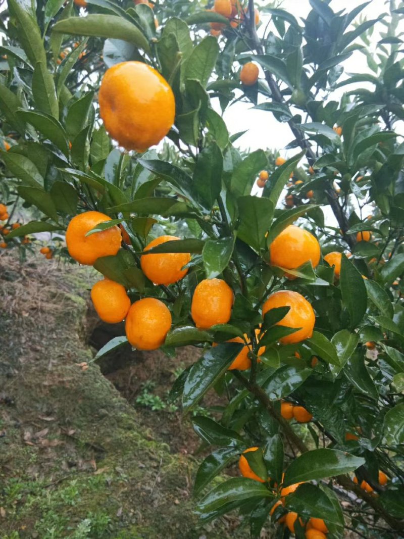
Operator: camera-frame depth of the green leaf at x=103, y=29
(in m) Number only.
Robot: 0.374
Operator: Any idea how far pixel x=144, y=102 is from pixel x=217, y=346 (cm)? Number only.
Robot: 22.4
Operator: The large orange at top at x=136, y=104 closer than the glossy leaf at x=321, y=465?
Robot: yes
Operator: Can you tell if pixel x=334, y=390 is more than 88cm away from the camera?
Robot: no
